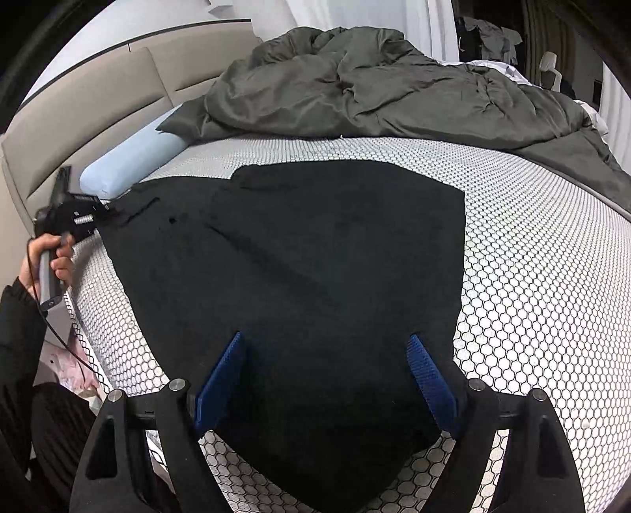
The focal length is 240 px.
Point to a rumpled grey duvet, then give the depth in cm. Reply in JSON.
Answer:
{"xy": [375, 87], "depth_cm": 41.2}

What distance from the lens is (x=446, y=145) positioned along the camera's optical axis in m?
0.36

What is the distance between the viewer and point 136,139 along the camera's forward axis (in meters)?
0.61

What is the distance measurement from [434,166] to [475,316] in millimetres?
246

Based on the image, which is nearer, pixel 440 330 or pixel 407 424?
pixel 407 424

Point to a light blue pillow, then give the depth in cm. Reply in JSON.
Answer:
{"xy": [134, 162], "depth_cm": 56.9}

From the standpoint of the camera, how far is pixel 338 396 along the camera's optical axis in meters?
0.11

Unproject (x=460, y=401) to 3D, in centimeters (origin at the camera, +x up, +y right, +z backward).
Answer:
(-4.1, 4.3, -6.0)

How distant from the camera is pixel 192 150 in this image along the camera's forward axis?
65.4 centimetres

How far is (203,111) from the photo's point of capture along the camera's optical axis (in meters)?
0.64

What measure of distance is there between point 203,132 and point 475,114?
765mm

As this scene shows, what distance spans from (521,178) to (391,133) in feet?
0.83

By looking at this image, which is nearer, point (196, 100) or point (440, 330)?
point (440, 330)

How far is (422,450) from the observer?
0.10 meters

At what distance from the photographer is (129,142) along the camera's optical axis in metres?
0.61

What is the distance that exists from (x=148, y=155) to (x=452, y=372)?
0.92 meters

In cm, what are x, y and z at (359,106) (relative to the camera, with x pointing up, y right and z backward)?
(32.9, 7.4, -41.0)

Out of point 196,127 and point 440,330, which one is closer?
point 440,330

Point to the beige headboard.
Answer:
(99, 103)

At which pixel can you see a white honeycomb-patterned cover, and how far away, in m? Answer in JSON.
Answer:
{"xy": [532, 276], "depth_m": 0.147}

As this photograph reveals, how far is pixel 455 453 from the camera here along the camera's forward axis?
0.140 ft
